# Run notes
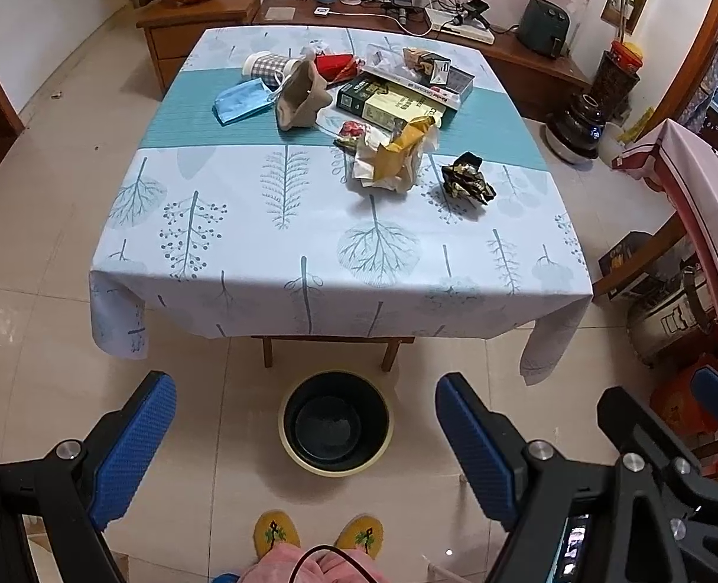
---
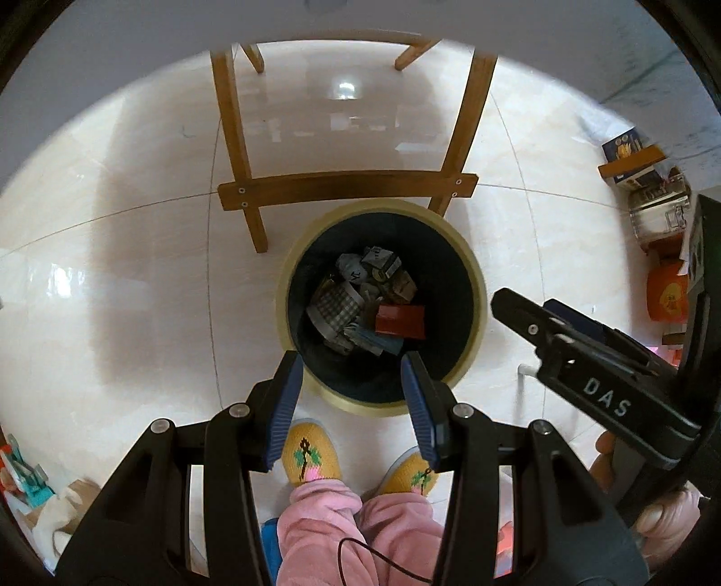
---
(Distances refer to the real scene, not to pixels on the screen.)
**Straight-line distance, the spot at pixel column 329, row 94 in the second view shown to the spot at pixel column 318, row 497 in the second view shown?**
Somewhere around 880 mm.

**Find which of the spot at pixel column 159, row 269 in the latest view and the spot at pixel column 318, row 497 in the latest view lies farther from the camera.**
The spot at pixel column 159, row 269 in the latest view is the more distant one.

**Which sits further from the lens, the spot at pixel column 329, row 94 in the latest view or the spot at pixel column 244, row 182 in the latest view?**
The spot at pixel column 329, row 94 in the latest view, I'd say.

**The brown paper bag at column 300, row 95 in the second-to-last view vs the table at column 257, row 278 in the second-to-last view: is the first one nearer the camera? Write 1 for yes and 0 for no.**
0

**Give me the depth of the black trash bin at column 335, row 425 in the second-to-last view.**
The depth is 878 mm.

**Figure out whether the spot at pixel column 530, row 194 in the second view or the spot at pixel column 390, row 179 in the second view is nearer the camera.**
The spot at pixel column 390, row 179 in the second view is closer.

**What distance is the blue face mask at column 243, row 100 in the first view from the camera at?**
472 mm or so.

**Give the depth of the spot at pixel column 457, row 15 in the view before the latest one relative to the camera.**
1484 mm.

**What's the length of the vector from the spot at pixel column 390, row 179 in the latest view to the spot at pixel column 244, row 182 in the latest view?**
Roughly 202 mm in a straight line.

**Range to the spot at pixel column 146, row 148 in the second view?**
Estimated at 510 mm.

